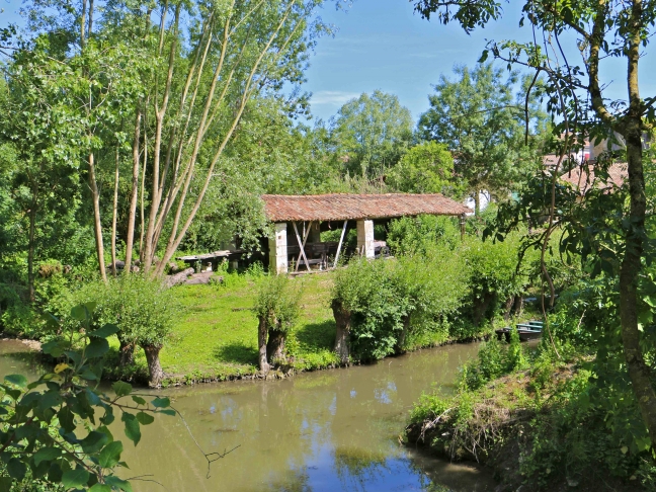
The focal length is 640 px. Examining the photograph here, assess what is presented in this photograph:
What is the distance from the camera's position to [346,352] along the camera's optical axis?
47.3 feet

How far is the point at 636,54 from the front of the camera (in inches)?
128

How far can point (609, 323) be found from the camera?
3767mm

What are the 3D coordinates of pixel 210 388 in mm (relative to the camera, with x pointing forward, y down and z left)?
(12644, 2814, 2333)

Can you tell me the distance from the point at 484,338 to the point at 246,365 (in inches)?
269

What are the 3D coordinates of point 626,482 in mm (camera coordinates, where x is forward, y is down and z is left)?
(6319, 2340, -2951)

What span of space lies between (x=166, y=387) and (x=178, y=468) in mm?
3116

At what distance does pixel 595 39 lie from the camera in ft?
11.0

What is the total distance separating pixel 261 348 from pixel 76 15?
8.26 meters

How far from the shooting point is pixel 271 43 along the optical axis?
16.5m

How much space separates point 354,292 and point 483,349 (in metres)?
3.97

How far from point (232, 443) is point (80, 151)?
521cm

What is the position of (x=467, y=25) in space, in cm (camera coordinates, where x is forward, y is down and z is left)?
(399, -138, -87)

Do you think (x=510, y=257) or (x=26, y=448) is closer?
(x=26, y=448)

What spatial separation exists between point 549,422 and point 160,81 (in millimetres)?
12757

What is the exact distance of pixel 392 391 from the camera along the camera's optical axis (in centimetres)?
1301

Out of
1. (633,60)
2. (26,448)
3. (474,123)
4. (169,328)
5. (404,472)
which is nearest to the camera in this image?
(26,448)

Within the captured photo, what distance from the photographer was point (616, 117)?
10.7 ft

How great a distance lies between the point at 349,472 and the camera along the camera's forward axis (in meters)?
9.09

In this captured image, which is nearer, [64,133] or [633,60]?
[633,60]

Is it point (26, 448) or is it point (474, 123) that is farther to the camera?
point (474, 123)

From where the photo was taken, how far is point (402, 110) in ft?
170

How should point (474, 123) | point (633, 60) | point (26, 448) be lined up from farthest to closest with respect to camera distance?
point (474, 123), point (633, 60), point (26, 448)
